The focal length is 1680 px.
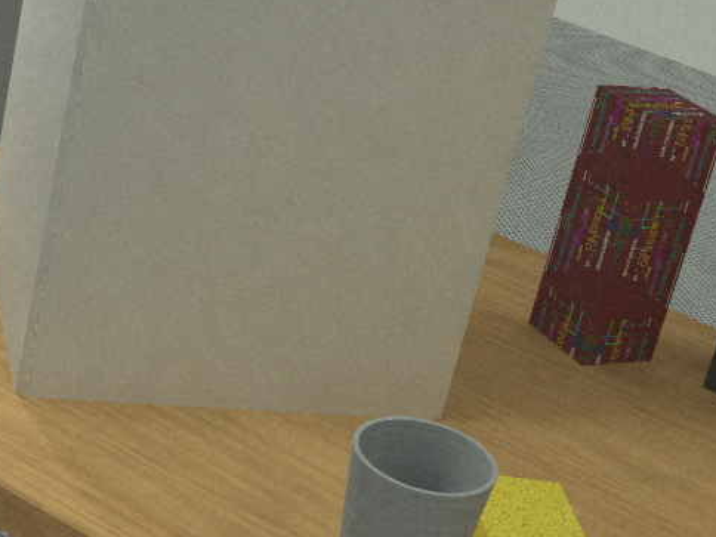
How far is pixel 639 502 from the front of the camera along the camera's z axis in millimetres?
1099

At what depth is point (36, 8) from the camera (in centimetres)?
111.8

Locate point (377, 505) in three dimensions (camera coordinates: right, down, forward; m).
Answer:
(0.010, 0.118, 0.844)

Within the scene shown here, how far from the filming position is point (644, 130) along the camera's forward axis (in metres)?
1.208

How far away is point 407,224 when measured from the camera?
106.6 centimetres

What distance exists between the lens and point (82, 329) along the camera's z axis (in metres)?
1.036

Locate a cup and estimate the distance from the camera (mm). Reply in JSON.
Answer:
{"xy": [406, 527], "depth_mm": 842}

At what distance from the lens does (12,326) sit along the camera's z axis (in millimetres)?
1081

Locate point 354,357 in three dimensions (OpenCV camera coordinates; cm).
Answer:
(-0.2, 5.8, 109.9)

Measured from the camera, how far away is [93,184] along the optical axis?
3.267 ft

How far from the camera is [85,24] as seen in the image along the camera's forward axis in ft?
3.133

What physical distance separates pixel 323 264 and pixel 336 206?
1.58 inches
